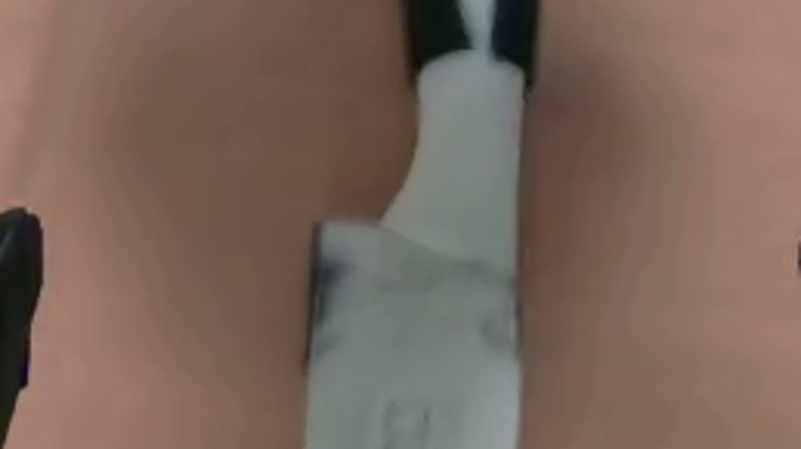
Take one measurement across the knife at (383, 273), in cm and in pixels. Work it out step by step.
Physical size: about 4.4 cm
Edge pixels: (313, 269), (514, 282)
Size in pixels = sqrt((514 - 313)^2 + (282 - 269)^2) = 201 px
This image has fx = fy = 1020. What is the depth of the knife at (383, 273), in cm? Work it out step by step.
Distance from the camera = focal length * physical size / size in pixels = 1020 * 4.4 / 201 = 22.3 cm
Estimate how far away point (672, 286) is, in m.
0.237
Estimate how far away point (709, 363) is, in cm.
23.2
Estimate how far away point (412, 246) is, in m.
0.223
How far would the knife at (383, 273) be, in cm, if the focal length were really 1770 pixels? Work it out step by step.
Distance from the camera = focal length * physical size / size in pixels = 1770 * 4.4 / 201 = 38.7 cm
